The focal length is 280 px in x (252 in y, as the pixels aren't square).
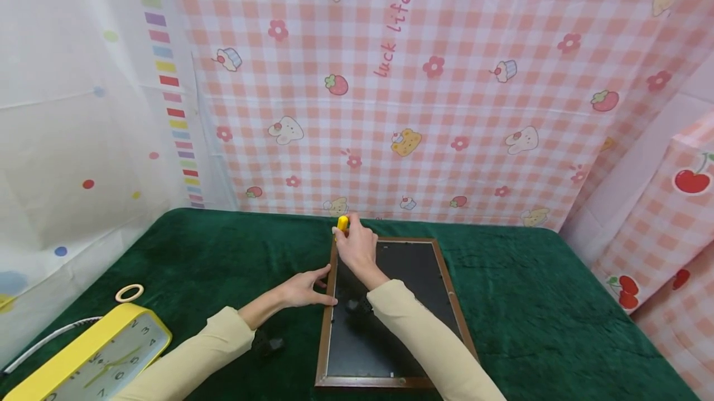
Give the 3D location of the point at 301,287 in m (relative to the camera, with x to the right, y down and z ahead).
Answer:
(-0.093, 0.155, 0.445)

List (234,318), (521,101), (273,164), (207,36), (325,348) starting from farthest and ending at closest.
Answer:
(273,164), (521,101), (207,36), (325,348), (234,318)

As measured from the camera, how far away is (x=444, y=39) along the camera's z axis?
0.485 metres

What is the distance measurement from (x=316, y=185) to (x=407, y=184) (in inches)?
8.81

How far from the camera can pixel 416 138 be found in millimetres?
600

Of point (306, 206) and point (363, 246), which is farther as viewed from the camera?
point (306, 206)

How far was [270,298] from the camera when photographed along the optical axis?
0.412 meters

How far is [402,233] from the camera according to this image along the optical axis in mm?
686

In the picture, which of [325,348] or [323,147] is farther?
[323,147]

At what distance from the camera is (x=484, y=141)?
60.3 cm

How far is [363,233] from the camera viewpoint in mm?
474

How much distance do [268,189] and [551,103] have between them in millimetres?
651

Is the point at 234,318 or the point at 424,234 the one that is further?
the point at 424,234

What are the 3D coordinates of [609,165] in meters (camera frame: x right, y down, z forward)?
(0.570, -0.090, 0.636)

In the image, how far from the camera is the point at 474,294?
540 mm

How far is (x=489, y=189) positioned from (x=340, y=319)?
47.6cm

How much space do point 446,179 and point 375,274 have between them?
1.158ft

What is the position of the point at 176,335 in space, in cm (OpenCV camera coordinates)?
(-28.8, 23.7, 43.9)

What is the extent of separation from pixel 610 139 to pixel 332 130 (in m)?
0.628

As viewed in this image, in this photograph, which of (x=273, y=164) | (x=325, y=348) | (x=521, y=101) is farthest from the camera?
(x=273, y=164)

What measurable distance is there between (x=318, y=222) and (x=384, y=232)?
169mm

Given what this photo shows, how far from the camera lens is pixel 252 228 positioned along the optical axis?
68.3cm

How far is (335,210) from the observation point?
2.388 feet
